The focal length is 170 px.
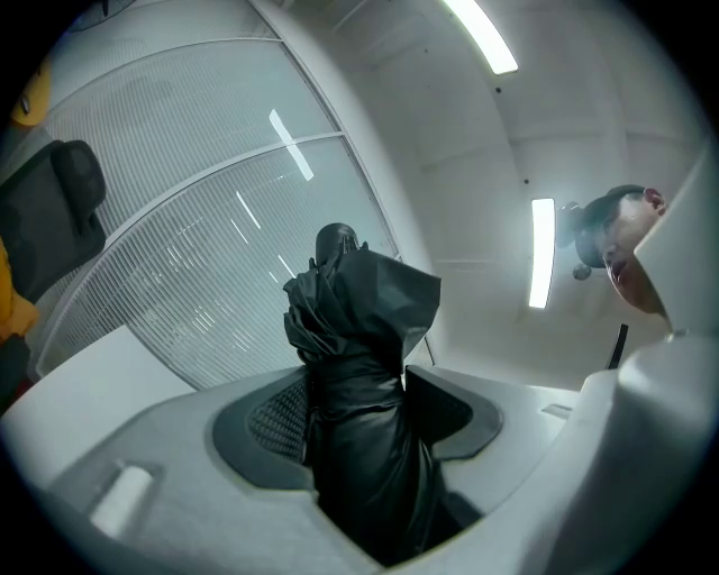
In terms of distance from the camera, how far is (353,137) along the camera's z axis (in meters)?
1.116

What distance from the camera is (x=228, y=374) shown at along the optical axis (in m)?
0.647

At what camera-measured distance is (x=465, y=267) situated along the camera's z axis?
2054 mm

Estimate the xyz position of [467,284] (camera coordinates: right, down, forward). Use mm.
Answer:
(1533, -12, 2152)

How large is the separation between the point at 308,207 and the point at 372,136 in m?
1.079

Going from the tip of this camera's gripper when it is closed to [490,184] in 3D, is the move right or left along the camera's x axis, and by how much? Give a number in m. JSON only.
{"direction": "right", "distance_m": 1.450}

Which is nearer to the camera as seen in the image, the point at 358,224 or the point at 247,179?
the point at 247,179

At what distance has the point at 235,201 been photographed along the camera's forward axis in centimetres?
64.6

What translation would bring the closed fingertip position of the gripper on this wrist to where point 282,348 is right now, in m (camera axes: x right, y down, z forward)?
(-0.424, 0.291, 0.738)

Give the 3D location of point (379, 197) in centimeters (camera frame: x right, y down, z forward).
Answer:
(17.3, -75.9, 135.1)

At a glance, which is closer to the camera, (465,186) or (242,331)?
(242,331)

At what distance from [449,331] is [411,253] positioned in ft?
6.300

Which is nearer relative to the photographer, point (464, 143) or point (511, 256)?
point (464, 143)

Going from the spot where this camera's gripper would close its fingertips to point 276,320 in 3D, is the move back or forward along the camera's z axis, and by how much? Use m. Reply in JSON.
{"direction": "forward", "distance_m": 0.717}

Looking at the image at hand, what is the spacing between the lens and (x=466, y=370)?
2475 mm

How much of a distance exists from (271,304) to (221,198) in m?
0.569

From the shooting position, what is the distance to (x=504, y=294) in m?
1.863

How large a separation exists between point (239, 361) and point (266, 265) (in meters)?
0.494

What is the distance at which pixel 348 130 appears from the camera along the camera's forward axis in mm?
1078

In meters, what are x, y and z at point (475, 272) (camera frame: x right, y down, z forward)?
(1.556, -0.176, 2.000)

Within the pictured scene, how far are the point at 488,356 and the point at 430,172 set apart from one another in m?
3.048

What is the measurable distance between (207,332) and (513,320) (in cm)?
320.4

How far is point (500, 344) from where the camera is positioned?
223.1cm

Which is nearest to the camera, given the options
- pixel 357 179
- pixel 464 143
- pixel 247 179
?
pixel 247 179

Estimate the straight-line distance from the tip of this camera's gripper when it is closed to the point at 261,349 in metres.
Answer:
0.876

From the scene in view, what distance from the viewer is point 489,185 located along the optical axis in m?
1.455

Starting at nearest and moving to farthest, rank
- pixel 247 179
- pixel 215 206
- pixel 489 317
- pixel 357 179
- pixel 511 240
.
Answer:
pixel 215 206, pixel 247 179, pixel 357 179, pixel 511 240, pixel 489 317
